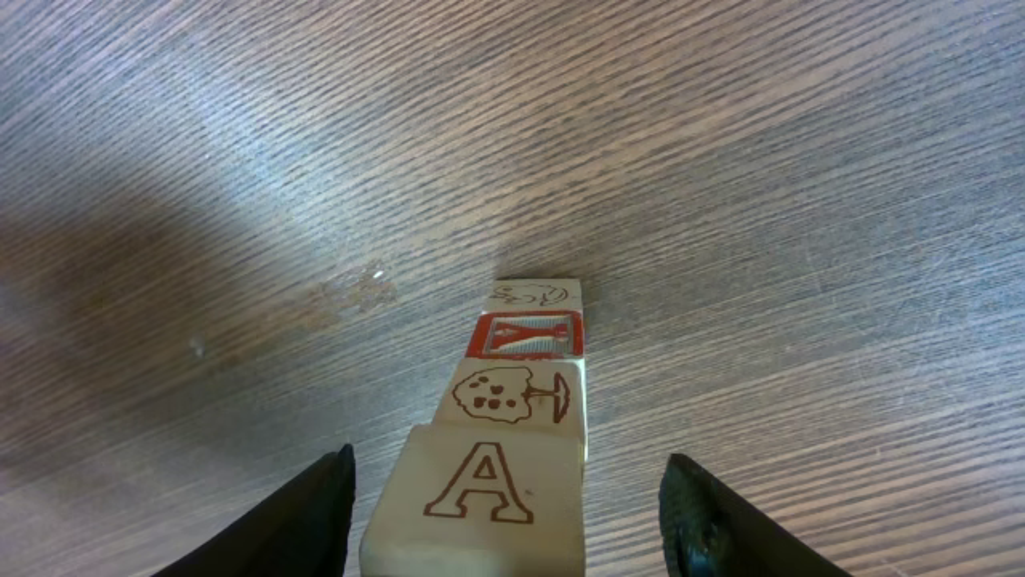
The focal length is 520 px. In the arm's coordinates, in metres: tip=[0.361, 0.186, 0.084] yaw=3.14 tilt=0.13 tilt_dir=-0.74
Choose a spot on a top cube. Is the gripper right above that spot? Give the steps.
Top cube: pixel (521, 295)
Where the gripper would land: (534, 296)
Offset right in the image ≈ -0.003 m
Offset up in the image ≈ 0.007 m
Image right, in the arm's axes = (cos(yaw), sin(yaw)) = (cos(3.14), sin(3.14)) = (-1.000, 0.002)
Image up, in the arm's axes = (-sin(yaw), cos(yaw)) = (-0.002, -1.000)
Move = offset right · image right + offset up · image up = -0.003 · (-1.000, 0.002) + 0.007 · (-0.002, -1.000) = (0.003, -0.007) m
New position = tip + move = (0.361, 0.186) + (0.003, -0.007) = (0.364, 0.179) m
Length of the move = √(0.003² + (-0.007)²) = 0.008 m
Lined up (within 0.02 m)? 0.008 < 0.02, so yes
